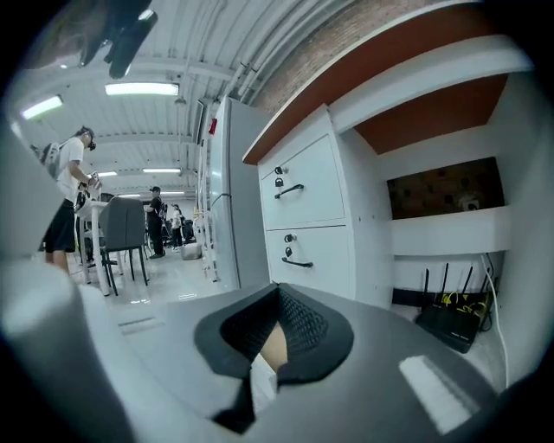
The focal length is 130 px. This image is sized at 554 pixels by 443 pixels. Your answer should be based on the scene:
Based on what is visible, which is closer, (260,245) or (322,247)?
(322,247)

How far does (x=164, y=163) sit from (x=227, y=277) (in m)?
4.39

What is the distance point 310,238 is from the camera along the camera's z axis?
0.29 metres

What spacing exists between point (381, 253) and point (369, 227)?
0.13 metres

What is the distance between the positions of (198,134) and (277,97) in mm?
2040

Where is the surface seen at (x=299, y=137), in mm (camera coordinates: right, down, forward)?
(48, -204, 294)

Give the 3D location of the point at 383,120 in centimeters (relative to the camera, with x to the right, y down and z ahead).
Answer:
(30.1, -28.3, 26.2)

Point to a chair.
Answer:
(126,227)

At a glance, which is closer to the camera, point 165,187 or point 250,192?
point 250,192

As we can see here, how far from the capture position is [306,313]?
7.2 cm

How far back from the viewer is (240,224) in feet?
2.48

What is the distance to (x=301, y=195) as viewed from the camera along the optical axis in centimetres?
30.7

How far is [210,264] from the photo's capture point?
1081mm

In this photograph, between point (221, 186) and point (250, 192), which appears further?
point (250, 192)

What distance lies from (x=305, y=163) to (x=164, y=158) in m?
4.73

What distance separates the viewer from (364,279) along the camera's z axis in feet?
0.76

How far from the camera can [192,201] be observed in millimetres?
4181

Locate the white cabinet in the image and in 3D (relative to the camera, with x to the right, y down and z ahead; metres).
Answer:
(311, 226), at (0.071, 0.018, 0.289)

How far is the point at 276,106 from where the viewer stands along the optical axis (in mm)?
1189
